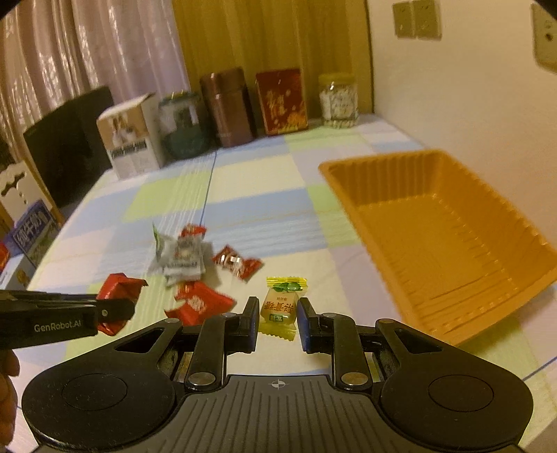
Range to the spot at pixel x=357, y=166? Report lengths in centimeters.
32.7 cm
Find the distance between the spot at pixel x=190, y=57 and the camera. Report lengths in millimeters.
521 mm
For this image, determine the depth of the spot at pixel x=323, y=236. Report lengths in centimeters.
32.4 cm
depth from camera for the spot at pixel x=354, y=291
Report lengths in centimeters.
25.4 cm
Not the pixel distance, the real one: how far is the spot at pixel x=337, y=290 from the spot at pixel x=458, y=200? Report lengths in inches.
8.9 in
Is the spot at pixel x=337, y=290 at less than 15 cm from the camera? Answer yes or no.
no
